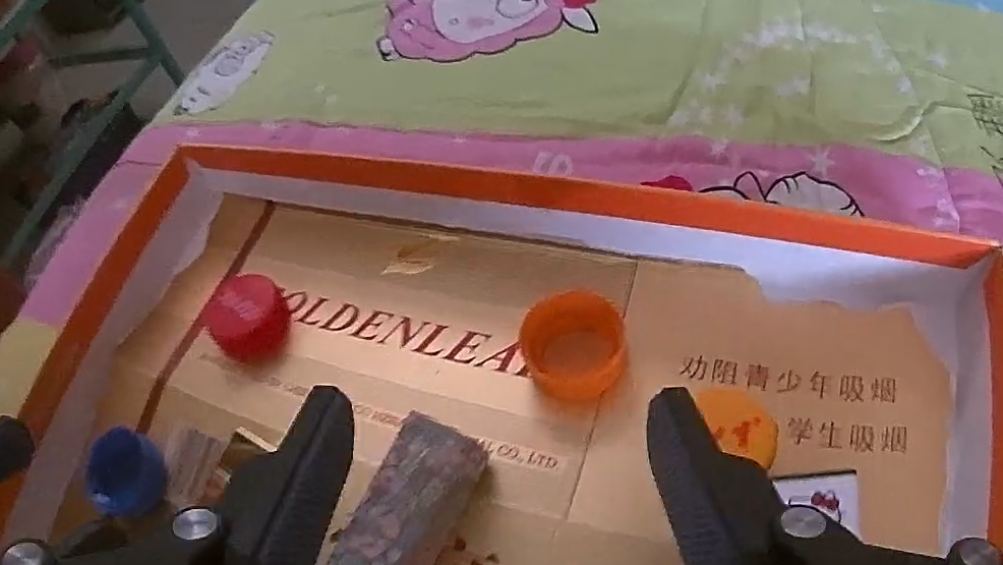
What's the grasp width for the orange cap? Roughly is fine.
29 millimetres
